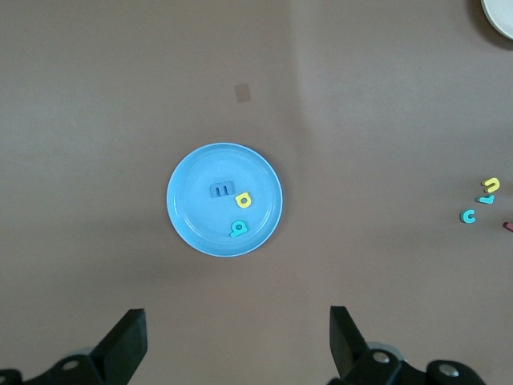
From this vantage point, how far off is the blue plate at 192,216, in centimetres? ~55.2 centimetres.
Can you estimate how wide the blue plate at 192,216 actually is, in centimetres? ~20.0 centimetres.
